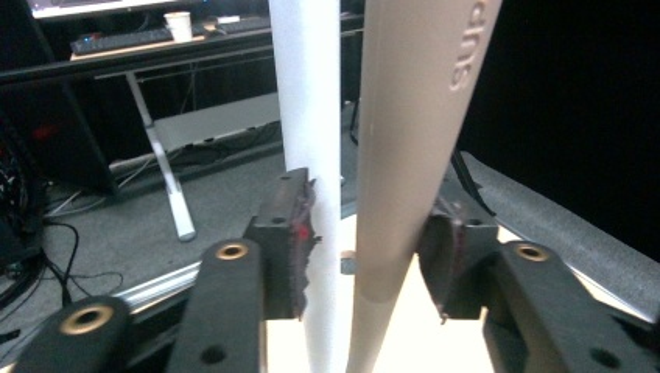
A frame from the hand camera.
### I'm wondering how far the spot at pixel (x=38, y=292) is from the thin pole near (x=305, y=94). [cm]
approx 156.8 centimeters

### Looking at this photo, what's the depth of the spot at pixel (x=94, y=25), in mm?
I'd estimate 1230 millimeters.

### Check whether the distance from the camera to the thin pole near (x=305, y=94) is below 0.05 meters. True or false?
False

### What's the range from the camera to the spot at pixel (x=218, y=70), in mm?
1539 millimeters.

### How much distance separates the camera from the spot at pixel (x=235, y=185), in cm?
The spot at pixel (x=235, y=185) sits about 167.6 centimeters away.

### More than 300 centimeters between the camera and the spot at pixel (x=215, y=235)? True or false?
False

